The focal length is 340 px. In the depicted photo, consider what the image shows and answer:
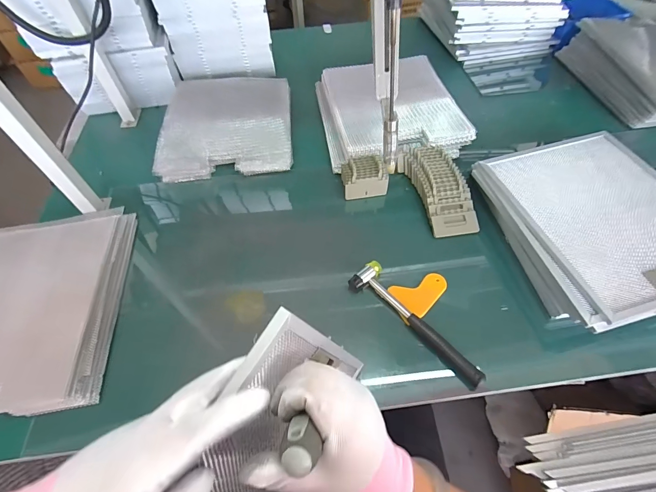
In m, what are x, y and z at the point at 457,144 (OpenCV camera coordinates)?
(0.276, -0.216, 0.717)

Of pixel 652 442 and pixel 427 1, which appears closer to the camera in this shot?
pixel 652 442

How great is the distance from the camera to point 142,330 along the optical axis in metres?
1.003

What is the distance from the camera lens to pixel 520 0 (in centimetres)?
84.0

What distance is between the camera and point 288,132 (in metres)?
0.730

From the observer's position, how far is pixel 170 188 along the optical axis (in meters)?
1.083

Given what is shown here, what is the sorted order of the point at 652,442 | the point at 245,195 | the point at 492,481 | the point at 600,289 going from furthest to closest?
the point at 245,195 > the point at 492,481 > the point at 652,442 > the point at 600,289

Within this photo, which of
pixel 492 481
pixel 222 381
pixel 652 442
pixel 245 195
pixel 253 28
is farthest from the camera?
pixel 245 195

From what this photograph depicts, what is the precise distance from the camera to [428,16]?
1.039m

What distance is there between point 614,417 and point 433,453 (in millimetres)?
395

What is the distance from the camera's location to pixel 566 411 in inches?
27.54

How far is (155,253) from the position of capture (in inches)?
42.63

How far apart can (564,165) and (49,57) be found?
3.643 feet

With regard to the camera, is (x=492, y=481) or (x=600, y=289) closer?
(x=600, y=289)

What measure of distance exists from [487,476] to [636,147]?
41.23 inches

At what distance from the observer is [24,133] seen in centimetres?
54.5

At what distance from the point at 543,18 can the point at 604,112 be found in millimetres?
293

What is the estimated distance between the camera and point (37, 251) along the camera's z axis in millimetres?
588

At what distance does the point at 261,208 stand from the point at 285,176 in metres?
0.163

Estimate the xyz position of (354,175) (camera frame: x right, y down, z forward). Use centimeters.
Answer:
(5.2, -13.7, 65.1)

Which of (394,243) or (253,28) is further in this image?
(394,243)

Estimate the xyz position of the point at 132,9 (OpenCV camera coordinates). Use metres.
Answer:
(-0.413, -0.499, 0.708)

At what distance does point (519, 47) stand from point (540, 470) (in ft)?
3.366
